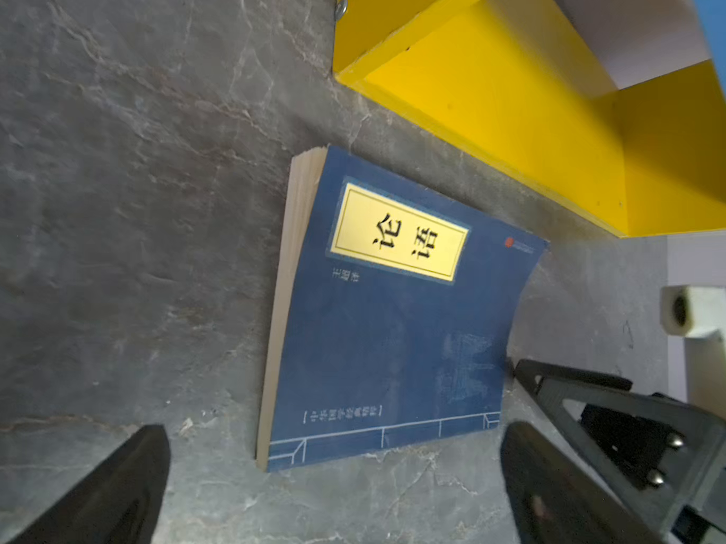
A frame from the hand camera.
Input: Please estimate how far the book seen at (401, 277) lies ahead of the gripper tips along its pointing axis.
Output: It's 9.9 cm.
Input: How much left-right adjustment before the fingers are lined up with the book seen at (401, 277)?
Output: Something like 4.1 cm to the right.
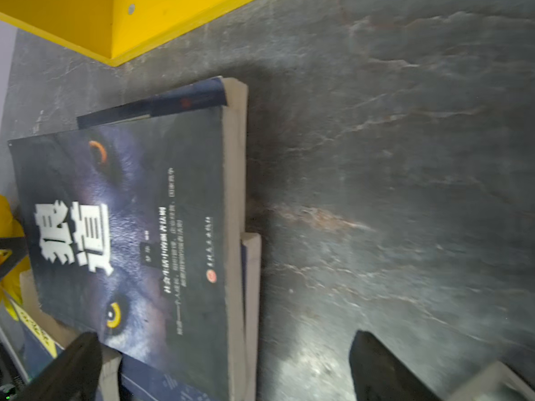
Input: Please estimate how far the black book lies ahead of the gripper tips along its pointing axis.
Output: It's 10.5 cm.
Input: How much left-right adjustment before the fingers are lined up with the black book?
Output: Something like 5.6 cm to the left.
